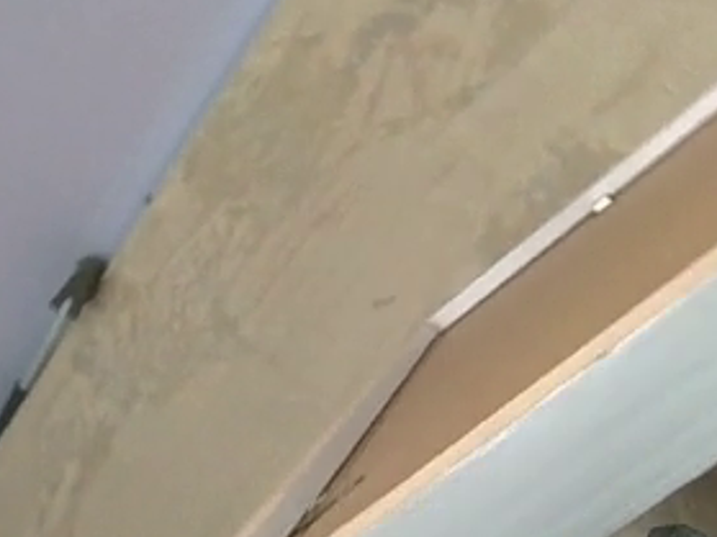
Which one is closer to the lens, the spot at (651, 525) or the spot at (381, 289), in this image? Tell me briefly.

Closer: the spot at (651, 525)

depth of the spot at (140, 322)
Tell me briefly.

617 millimeters or so.

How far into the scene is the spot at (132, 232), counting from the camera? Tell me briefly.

Maybe 648 millimeters.

